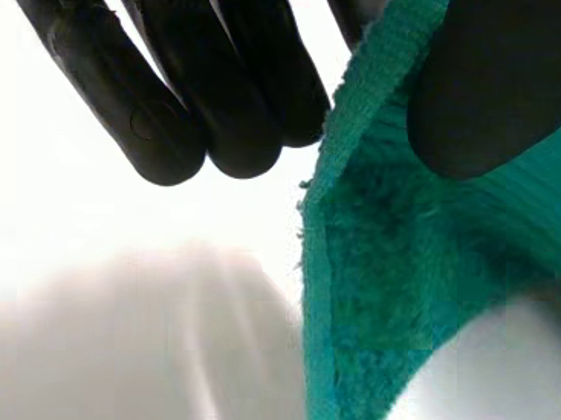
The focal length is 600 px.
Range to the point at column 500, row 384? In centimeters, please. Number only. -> 27.7
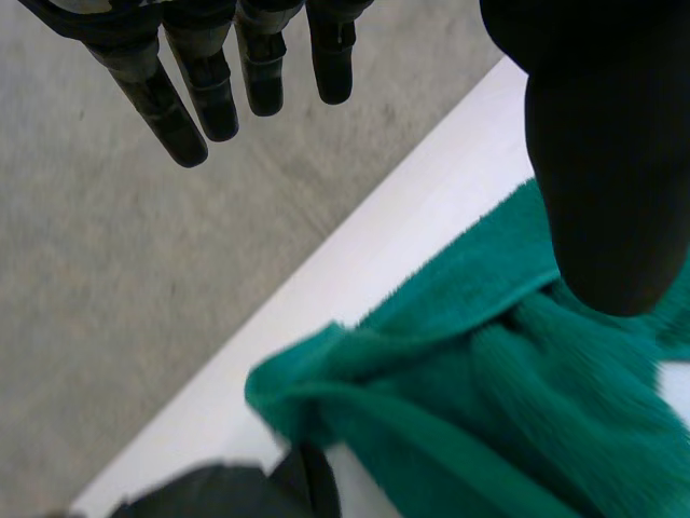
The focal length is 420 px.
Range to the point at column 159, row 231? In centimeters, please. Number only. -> 52.9
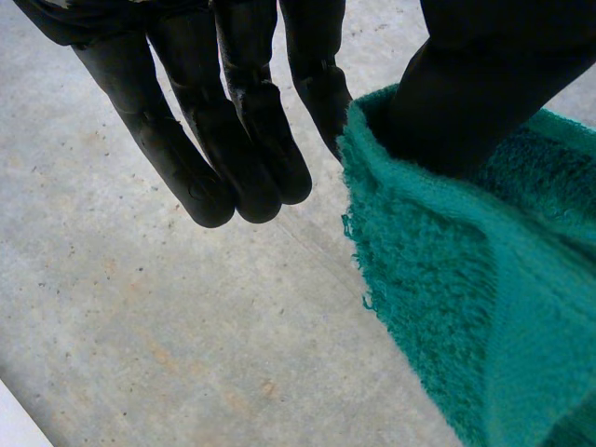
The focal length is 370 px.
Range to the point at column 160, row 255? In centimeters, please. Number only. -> 72.7
